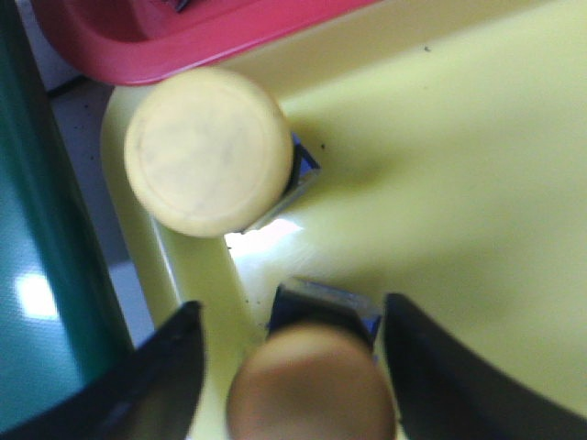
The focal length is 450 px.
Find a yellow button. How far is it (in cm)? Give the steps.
Pixel: (208, 148)
Edge pixels: (148, 211), (266, 93)
Size in pixels = sqrt((266 - 148)**2 + (211 - 93)**2) = 167 px
True size ~ 3.8 cm
Distance from the camera = focal length * true size / size in pixels = 450 * 3.8 / 167 = 10.2 cm
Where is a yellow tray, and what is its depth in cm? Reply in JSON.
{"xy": [438, 112], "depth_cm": 17.0}
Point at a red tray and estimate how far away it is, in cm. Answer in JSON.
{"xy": [121, 41], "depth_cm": 15.1}
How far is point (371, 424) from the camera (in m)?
0.095
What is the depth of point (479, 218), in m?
0.169
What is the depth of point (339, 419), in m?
0.095
